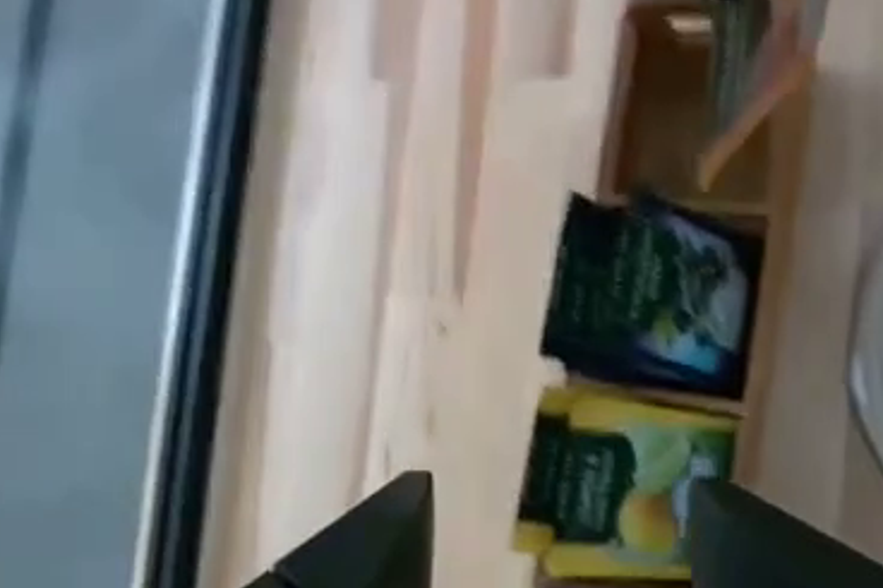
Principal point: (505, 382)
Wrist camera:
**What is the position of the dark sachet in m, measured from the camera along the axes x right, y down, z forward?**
(0.058, -0.039, 0.296)

